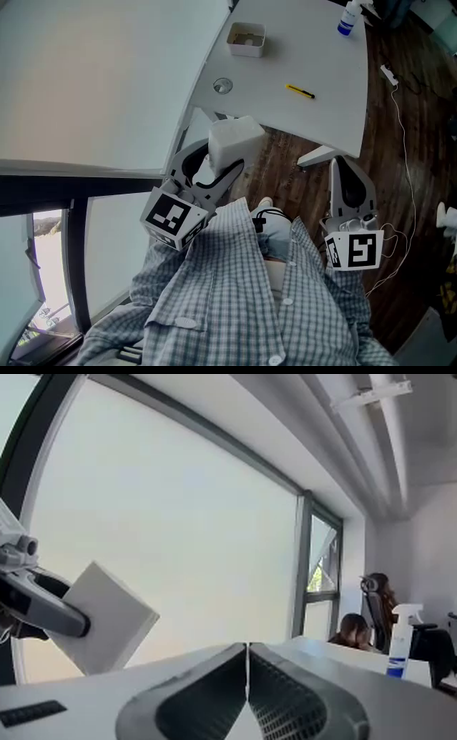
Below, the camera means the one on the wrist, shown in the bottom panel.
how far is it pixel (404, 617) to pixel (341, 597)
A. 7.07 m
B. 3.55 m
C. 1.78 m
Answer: C
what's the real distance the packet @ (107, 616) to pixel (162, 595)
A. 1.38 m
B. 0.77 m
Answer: B
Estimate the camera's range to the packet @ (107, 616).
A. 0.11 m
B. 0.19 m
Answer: B
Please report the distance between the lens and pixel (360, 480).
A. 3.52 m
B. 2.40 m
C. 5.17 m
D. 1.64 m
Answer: D
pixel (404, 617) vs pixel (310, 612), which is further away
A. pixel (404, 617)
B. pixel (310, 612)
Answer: B
